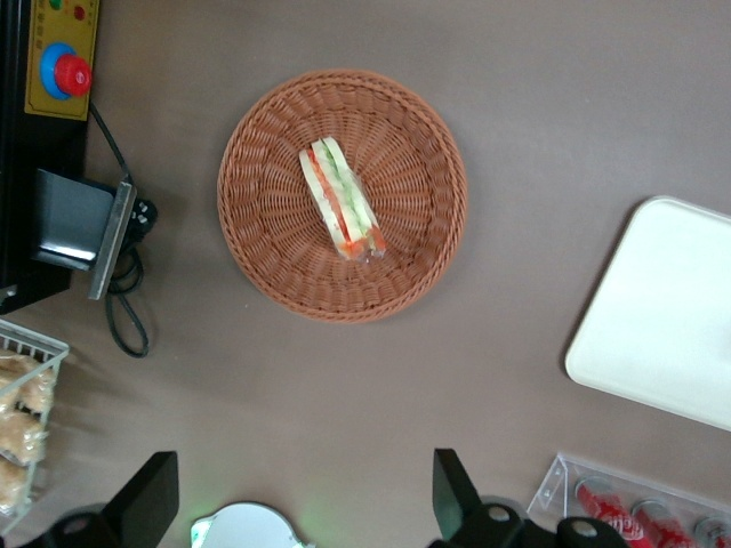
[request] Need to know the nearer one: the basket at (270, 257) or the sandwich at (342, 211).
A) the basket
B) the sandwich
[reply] B
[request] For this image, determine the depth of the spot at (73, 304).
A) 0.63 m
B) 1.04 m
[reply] A
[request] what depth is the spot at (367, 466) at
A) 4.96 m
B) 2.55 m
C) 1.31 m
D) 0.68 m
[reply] D
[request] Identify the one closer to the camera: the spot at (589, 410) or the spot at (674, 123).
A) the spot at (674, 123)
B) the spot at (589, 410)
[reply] A
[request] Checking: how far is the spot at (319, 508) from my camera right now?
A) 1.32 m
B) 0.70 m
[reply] B
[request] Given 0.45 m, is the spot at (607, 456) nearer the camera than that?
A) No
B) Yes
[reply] A
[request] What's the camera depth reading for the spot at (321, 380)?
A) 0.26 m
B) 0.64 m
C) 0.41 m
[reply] B
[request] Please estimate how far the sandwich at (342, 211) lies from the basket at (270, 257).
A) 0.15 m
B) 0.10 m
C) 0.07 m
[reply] A
